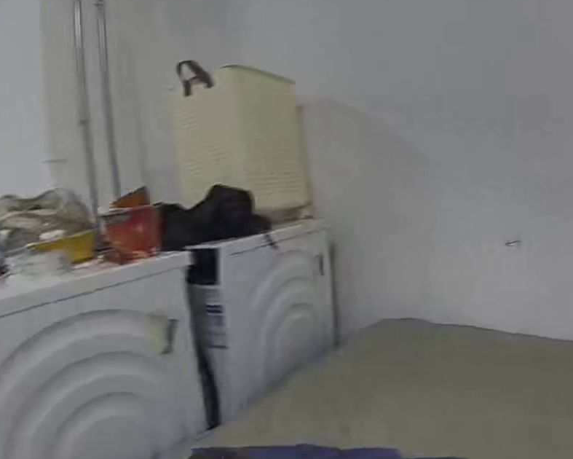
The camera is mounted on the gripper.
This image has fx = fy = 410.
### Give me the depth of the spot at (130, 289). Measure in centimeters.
about 70.1 cm

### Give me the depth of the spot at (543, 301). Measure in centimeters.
about 110.9 cm

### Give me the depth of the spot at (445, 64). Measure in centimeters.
about 120.3 cm

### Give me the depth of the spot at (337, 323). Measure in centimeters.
about 152.2 cm

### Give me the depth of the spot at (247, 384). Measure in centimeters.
about 96.5 cm

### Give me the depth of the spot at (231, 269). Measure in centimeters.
about 93.2 cm

